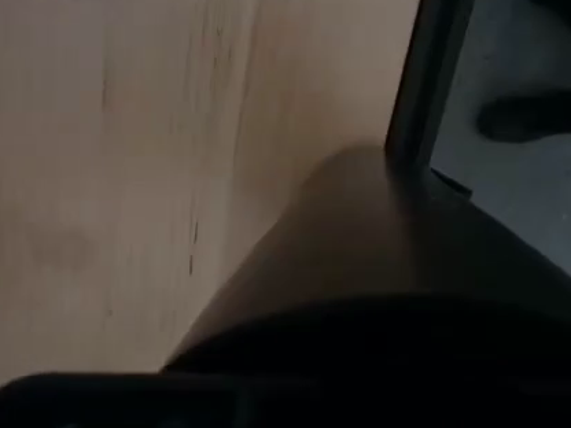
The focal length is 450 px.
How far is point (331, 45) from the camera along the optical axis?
15.2cm

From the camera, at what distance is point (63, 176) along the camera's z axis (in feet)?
0.504

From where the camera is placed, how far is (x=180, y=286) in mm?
178

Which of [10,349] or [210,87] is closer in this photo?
[210,87]

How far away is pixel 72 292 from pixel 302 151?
4.03 inches

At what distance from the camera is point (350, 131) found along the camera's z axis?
165mm

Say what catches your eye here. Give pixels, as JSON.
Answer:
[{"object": "black cup", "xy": [409, 288]}]

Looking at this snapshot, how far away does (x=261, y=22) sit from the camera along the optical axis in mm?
145

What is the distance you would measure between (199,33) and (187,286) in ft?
0.310

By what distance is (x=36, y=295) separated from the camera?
0.169 metres

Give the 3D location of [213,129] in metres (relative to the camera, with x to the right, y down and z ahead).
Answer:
(-0.025, -0.030, 0.156)

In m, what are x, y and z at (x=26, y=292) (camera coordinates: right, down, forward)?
(-0.096, 0.029, 0.168)

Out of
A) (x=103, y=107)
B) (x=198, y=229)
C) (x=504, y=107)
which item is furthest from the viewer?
(x=504, y=107)

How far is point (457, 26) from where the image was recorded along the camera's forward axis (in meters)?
0.153

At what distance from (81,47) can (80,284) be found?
86mm

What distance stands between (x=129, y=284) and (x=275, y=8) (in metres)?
0.114

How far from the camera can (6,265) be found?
16.2cm
